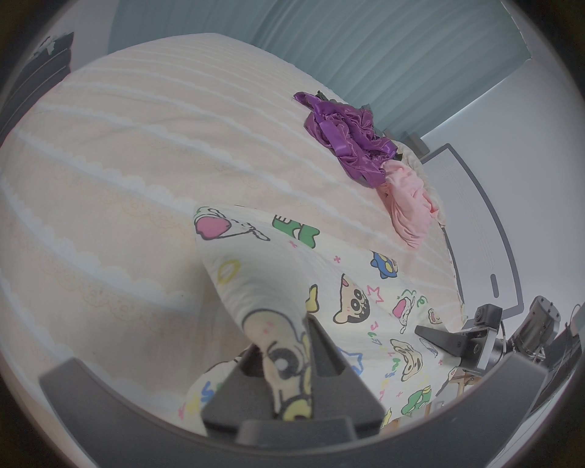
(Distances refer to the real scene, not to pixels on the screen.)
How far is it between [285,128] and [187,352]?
33.3 centimetres

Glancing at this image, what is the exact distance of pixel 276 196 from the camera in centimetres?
18.0

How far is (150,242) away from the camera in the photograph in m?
0.10

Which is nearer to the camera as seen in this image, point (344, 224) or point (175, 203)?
point (175, 203)

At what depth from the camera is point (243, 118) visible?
0.682 feet

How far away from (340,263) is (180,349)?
6.14 inches

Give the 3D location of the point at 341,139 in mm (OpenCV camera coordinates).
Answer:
(108, -205, 303)

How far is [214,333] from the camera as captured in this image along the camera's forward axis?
9.7cm

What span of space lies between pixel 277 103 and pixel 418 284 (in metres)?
0.53

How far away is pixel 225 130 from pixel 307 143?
0.15 metres

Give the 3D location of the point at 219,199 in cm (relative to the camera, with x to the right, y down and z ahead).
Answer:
(-6.9, -3.3, 14.1)

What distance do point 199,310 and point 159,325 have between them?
3.2cm

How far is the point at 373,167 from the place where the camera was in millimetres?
309

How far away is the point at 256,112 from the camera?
0.23m

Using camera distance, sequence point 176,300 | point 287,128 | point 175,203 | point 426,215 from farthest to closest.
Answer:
point 426,215, point 287,128, point 175,203, point 176,300

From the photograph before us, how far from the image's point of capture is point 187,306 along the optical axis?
0.10 metres

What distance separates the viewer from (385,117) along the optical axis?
1167 millimetres

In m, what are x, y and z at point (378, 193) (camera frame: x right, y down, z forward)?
(0.218, -0.101, 0.360)

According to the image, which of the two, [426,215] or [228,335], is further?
[426,215]

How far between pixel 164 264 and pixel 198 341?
6.2 centimetres

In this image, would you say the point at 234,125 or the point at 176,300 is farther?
the point at 234,125

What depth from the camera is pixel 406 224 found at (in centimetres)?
30.8

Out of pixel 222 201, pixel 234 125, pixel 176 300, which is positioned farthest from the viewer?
pixel 234 125
